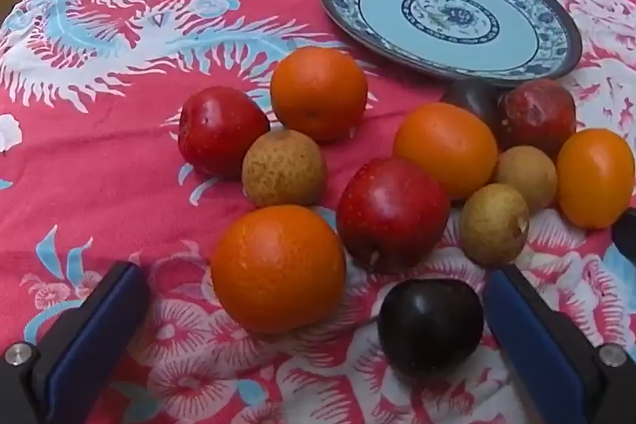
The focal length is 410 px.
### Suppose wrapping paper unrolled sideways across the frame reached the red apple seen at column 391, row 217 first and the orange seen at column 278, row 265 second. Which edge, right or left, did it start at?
Right.

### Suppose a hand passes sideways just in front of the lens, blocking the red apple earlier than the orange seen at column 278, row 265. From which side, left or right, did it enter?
Right.

